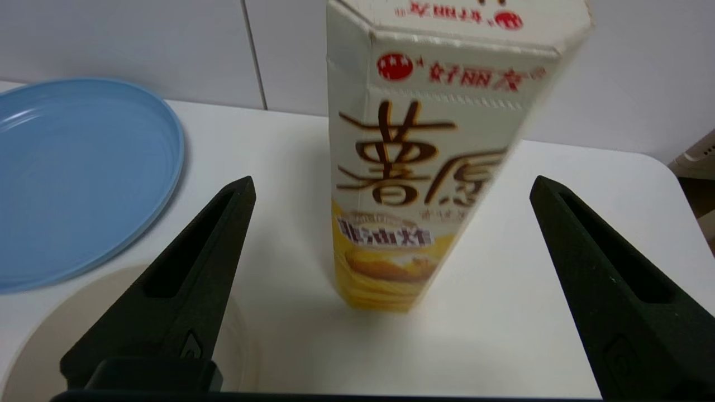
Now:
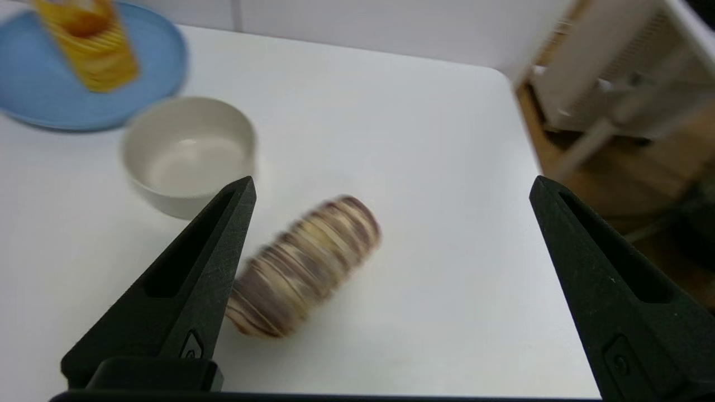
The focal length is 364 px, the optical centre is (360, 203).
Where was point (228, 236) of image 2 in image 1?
on the gripper
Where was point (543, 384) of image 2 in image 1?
out of view
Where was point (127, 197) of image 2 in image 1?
out of view
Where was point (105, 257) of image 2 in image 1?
out of view
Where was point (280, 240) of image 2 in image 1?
out of view
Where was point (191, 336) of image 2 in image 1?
on the gripper
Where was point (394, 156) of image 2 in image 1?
[484, 324]
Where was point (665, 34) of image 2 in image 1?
out of view
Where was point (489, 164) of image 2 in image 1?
hidden
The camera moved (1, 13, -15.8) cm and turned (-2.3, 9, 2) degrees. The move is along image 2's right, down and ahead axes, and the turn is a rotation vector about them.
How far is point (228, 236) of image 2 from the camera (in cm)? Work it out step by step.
Same point in image 1: it moves with the camera, so can't triangulate
Depth ~ 9.6 cm
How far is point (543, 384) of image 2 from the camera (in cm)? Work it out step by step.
Same point in image 1: out of view, so can't triangulate
Depth ~ 32.0 cm
